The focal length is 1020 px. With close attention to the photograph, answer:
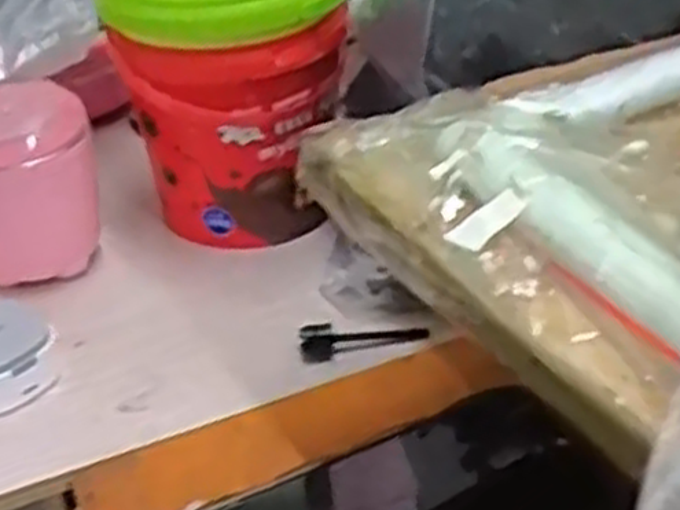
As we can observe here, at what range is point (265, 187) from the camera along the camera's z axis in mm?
560

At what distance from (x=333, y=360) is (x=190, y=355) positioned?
0.073m

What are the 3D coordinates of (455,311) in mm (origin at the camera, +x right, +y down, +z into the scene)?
(35, 17, 313)

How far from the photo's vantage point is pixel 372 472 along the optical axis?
58.3 centimetres

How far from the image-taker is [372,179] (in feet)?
1.148

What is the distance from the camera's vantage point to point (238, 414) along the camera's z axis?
1.541ft

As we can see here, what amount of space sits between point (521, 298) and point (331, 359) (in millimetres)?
215

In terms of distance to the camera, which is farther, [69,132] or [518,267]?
[69,132]

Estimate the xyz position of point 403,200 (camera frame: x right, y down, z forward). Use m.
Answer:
(0.020, -0.018, 0.332)

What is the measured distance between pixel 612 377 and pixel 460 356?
0.718 feet

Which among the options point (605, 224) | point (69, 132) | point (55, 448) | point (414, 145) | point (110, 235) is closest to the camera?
point (605, 224)

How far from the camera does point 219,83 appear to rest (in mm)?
509

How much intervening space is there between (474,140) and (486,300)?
0.205ft

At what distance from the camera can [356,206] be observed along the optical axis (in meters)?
0.350

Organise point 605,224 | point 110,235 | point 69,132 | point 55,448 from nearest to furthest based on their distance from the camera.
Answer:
1. point 605,224
2. point 55,448
3. point 69,132
4. point 110,235

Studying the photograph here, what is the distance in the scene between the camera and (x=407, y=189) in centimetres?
33.7

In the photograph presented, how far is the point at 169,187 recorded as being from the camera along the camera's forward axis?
574 mm

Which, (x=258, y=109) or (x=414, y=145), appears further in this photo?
(x=258, y=109)

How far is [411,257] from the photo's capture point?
12.86 inches

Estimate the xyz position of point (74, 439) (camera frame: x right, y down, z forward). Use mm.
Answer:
(-119, 83, 457)

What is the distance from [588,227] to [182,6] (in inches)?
10.83

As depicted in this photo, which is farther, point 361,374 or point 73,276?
point 73,276

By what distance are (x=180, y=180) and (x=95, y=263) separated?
6.8cm
